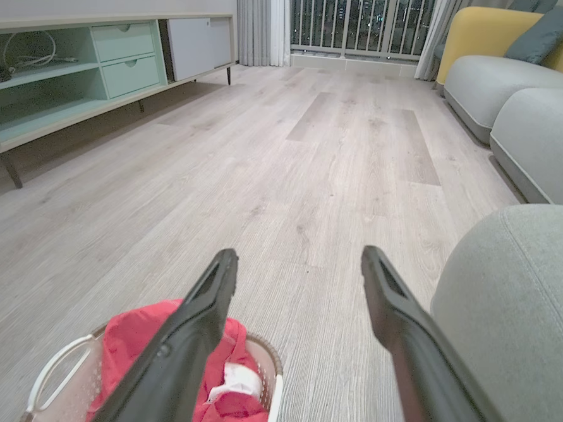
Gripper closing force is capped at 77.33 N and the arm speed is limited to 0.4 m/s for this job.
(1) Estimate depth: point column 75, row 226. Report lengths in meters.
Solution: 0.980 metres
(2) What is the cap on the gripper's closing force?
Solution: 77.33 N
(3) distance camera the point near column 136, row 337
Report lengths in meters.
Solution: 0.511 metres
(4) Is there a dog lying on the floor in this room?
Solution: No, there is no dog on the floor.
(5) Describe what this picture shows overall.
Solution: A gripper is held over a basket of red and white fabric in a living room with a pale wood floor, a low cabinet, grey seating and a window with curtains.
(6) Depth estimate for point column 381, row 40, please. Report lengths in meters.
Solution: 3.803 metres
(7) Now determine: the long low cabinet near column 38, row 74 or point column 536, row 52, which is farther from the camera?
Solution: point column 536, row 52
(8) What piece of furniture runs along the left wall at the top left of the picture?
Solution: A low TV-style cabinet
